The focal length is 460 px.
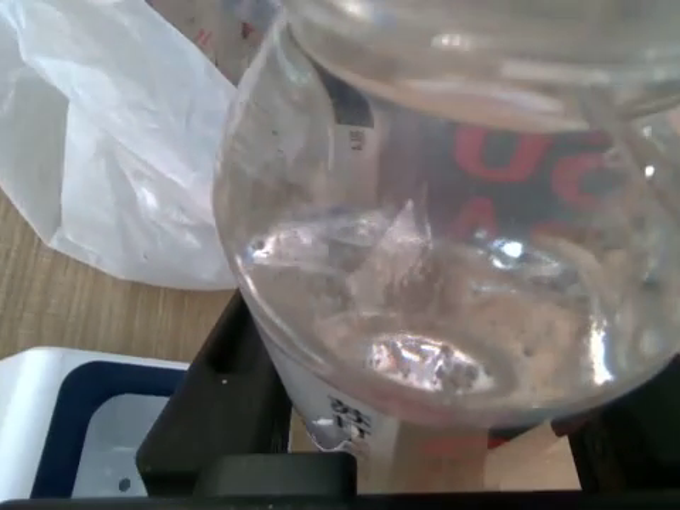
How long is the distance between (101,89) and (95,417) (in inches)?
5.54

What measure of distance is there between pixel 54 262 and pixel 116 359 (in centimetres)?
6.1

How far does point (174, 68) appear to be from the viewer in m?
0.172

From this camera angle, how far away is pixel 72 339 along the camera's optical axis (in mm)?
230

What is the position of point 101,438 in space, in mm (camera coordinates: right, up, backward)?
(-106, -82, -212)

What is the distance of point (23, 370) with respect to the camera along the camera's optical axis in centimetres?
20.3

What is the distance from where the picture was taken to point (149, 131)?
18.3cm

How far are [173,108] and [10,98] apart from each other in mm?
73

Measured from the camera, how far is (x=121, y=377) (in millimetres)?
220

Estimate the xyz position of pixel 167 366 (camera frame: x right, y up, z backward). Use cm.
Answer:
(-8.4, -5.5, -23.3)

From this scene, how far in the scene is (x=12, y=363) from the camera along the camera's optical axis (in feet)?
0.675

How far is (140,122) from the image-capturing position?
18.1 centimetres

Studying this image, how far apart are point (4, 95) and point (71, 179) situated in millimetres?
41

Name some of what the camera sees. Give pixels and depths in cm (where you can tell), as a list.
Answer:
- scanner (77, 432): 20.8 cm
- clear bottle (488, 241)
- bag (91, 143)

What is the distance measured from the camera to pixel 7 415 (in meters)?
0.196
